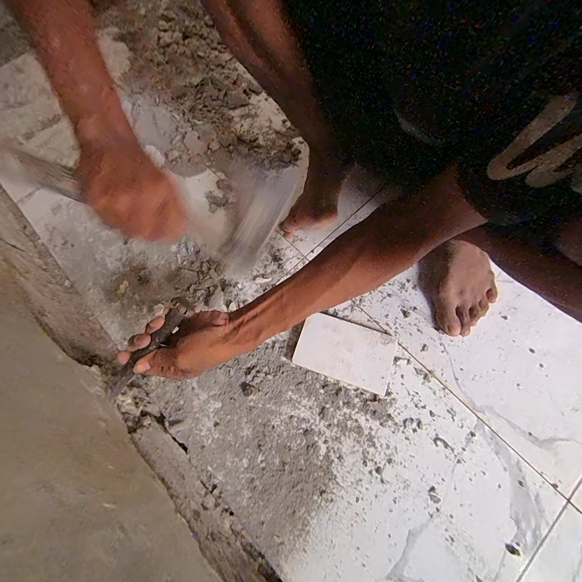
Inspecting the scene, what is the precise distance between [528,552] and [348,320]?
357mm

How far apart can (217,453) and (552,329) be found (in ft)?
1.790

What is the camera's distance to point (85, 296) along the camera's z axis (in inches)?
18.69

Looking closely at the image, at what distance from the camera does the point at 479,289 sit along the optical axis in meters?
0.437

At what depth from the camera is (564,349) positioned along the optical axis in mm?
420

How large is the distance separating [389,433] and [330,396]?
0.094 m

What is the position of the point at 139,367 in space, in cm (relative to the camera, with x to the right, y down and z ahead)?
(-17.5, 8.9, 31.6)

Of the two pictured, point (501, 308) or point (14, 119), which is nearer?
point (501, 308)

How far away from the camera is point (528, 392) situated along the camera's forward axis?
40.3cm

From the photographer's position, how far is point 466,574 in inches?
13.18

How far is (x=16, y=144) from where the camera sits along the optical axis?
1.925 ft

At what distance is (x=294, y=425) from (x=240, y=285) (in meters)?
0.236

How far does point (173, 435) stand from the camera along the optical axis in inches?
15.41

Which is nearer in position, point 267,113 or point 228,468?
point 228,468

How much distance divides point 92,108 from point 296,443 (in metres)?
0.448

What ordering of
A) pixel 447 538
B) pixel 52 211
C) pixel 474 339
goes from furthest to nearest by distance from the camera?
pixel 52 211 > pixel 474 339 > pixel 447 538

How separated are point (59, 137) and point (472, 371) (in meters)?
0.936

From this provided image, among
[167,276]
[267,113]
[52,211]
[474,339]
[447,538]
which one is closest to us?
[447,538]

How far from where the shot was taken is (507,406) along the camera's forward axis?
0.397m

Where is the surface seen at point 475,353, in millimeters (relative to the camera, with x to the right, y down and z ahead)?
(284, 97, 421)

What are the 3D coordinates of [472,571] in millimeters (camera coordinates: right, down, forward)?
(222, 343, 334)

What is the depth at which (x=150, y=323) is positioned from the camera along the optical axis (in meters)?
0.318
